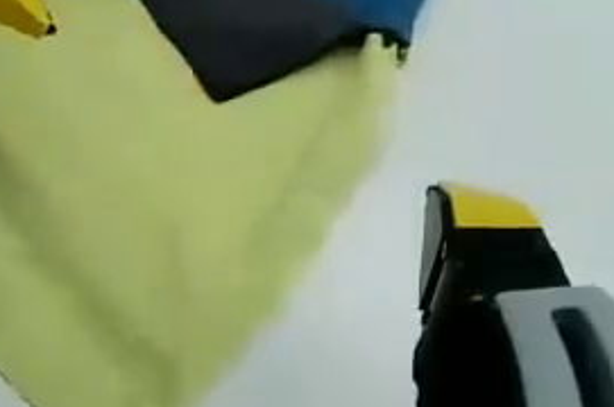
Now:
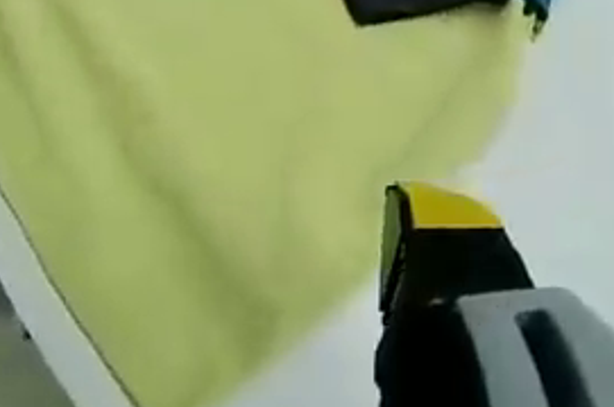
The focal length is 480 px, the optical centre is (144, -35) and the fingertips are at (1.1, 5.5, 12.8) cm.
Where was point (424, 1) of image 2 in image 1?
[278, 64]
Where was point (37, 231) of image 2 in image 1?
out of view
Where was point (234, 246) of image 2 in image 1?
[132, 312]
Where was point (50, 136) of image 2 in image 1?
out of view
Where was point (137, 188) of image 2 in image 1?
[42, 276]
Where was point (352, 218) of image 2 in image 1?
[237, 271]
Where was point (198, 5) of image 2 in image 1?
[70, 116]
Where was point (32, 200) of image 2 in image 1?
out of view
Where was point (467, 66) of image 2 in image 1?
[328, 115]
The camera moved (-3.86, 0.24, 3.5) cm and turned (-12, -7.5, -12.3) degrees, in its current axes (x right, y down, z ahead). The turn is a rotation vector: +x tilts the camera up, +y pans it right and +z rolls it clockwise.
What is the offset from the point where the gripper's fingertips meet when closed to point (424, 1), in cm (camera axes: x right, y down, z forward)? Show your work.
Same point in image 1: (278, 64)
Lens distortion: too large to triangulate
Estimated depth ≈ 19.6 cm
Right of the camera ≈ 13.1 cm
Down from the camera ≈ 1.7 cm
From the fingertips = (right, down, depth) - fingertips = (13.1, 1.7, 19.6) - (1.1, 5.5, 12.8) = (12.0, -3.8, 6.8) cm
Between the fingers? no
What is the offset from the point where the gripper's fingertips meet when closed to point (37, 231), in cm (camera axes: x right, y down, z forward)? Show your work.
Same point in image 1: out of view, so can't triangulate
Estimated depth ≈ 14.7 cm
Right of the camera ≈ -3.7 cm
Down from the camera ≈ 9.4 cm
From the fingertips = (right, down, depth) - fingertips = (-3.7, 9.4, 14.7) - (1.1, 5.5, 12.8) = (-4.8, 3.9, 1.9) cm
Between the fingers? no
